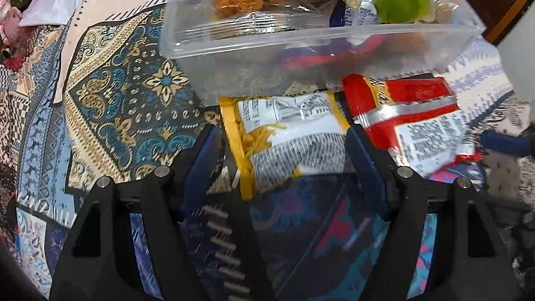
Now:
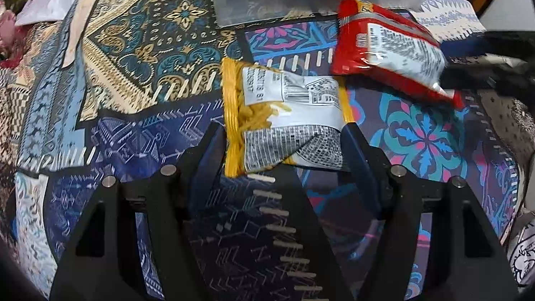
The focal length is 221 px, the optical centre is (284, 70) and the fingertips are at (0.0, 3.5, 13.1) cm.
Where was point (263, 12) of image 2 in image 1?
[258, 86]
